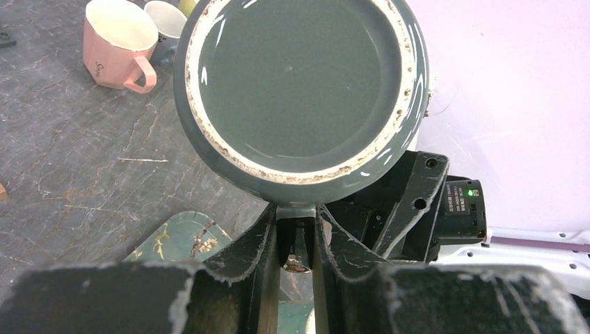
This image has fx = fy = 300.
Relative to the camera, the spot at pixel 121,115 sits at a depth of 17.8 inches.
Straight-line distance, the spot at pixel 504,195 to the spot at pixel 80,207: 30.6 inches.
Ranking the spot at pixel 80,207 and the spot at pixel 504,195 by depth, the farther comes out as the spot at pixel 504,195.
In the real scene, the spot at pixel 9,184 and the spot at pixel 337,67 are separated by 16.9 inches, point to point.
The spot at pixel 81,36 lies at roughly 18.1 inches from the camera.
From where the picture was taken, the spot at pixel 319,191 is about 3.7 inches away.
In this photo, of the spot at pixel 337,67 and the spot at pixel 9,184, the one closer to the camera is the spot at pixel 337,67.
